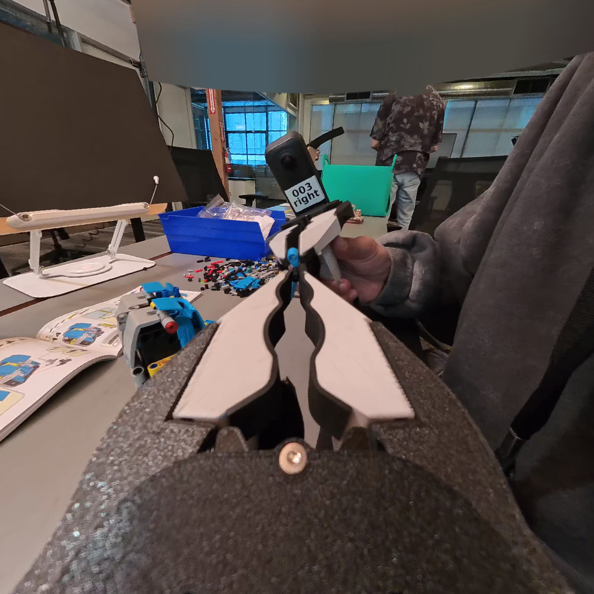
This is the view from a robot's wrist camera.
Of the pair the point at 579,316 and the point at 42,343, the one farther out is the point at 42,343.
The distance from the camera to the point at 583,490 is 5.3 inches.
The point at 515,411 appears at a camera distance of 6.5 inches.
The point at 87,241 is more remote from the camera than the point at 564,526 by 99.3 inches.
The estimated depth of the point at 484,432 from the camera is 7.1 inches.
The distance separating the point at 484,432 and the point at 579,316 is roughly 3.9 inches.
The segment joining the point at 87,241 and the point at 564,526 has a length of 139.4 inches.
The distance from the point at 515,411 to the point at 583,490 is 1.7 inches.
